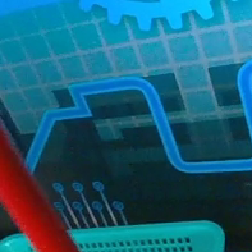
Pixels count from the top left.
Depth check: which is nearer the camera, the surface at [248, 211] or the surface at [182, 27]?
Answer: The surface at [182, 27]
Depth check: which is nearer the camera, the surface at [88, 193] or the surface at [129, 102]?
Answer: The surface at [129, 102]
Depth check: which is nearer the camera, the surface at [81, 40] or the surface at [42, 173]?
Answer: The surface at [81, 40]
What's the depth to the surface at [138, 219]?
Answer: Roughly 75.6 cm
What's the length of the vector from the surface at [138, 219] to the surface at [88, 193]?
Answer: Roughly 8.5 cm
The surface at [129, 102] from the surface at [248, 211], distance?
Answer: Roughly 21.9 cm
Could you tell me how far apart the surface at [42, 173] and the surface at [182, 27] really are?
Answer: Roughly 34.4 cm
